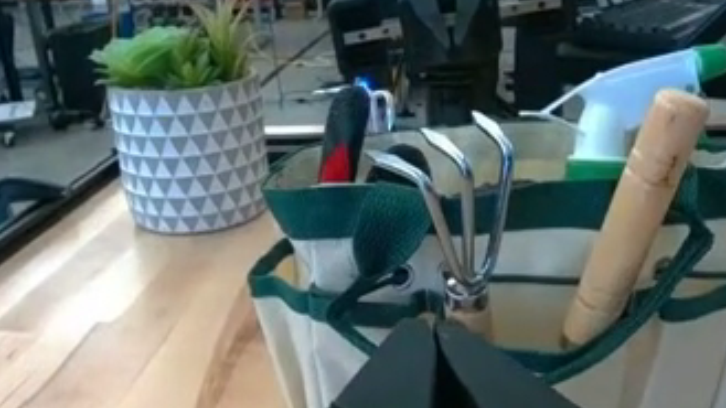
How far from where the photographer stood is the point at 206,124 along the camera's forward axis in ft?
1.55

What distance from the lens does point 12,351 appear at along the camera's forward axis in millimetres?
380

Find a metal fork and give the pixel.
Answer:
(471, 186)

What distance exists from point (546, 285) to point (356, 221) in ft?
0.21

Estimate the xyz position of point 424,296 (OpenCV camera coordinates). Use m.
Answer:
(0.020, 0.030, 0.234)

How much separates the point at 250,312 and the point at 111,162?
0.911 ft

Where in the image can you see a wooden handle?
(638, 206)

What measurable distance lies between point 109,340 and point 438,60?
25.7 cm

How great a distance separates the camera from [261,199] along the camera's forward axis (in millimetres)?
502

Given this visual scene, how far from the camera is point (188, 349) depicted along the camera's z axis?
0.37 metres

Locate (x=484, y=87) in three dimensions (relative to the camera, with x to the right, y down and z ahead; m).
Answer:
(0.079, -0.076, 0.468)

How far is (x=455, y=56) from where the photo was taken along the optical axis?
1.478ft

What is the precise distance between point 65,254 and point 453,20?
29.5 centimetres

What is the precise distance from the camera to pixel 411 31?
1.498 ft

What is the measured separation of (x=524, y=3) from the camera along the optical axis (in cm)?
48.3

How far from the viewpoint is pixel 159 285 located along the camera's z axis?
42.5 cm
